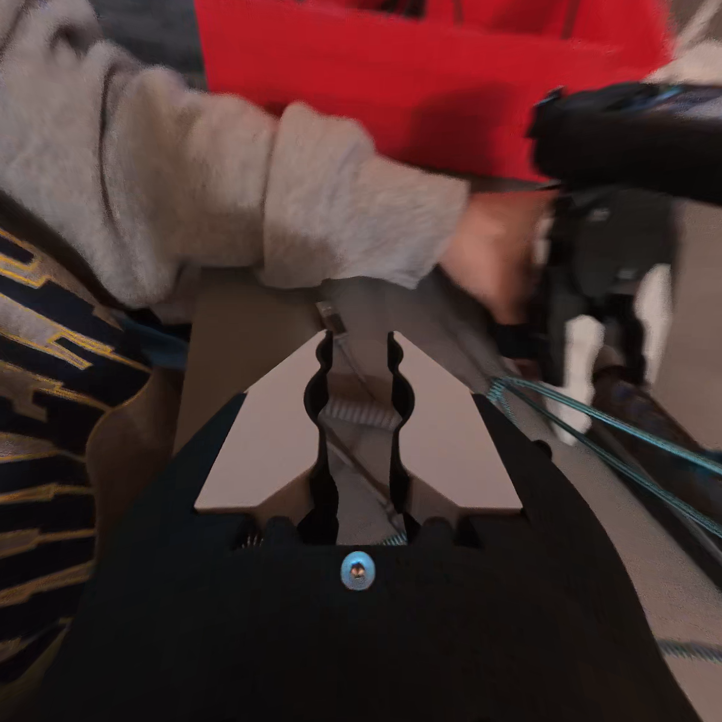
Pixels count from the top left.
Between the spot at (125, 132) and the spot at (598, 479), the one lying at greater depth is the spot at (598, 479).
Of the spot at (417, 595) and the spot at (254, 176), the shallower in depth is the spot at (417, 595).
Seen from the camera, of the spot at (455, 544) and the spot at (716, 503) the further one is the spot at (716, 503).
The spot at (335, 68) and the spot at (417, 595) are 26.5 cm apart.
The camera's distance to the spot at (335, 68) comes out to 19.1 cm.
